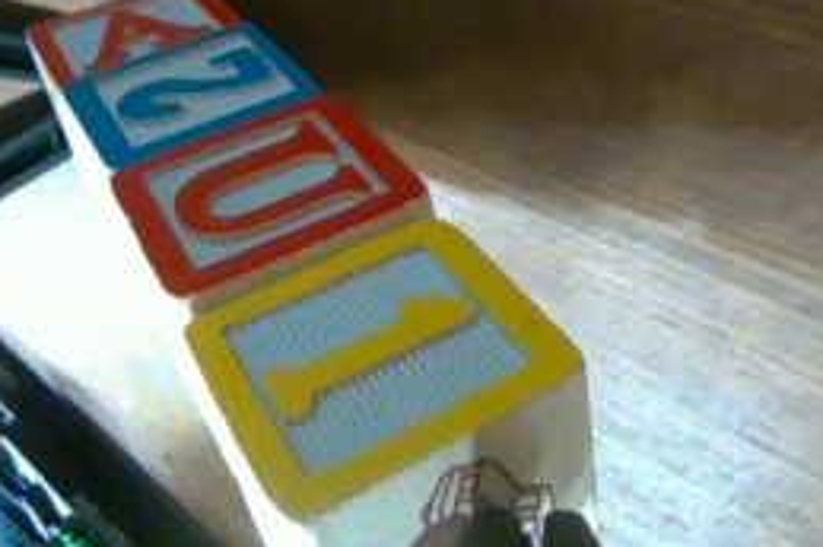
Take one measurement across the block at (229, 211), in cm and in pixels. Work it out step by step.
Physical size ≈ 2.9 cm
Edges: (144, 247), (381, 147)
Size in pixels = sqrt((381 - 144)^2 + (247 - 147)^2) = 257 px
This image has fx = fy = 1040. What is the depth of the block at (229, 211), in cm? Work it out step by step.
Depth = focal length * physical size / size in pixels = 1040 * 2.9 / 257 = 11.7 cm
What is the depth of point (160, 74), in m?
0.143
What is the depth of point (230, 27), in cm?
15.8
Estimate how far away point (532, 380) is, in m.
0.093
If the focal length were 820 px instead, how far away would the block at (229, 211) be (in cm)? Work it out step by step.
Depth = focal length * physical size / size in pixels = 820 * 2.9 / 257 = 9.3 cm
